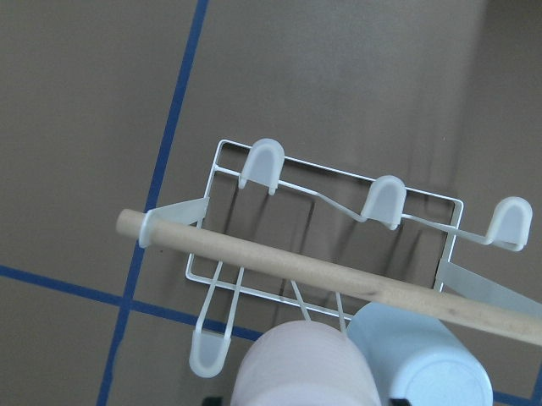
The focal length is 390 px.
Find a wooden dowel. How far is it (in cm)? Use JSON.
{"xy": [283, 264], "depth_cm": 19.4}
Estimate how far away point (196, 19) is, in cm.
36.2
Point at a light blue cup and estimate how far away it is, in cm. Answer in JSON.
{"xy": [420, 365], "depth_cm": 20.9}
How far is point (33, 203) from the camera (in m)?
0.371
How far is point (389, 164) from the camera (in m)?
0.363
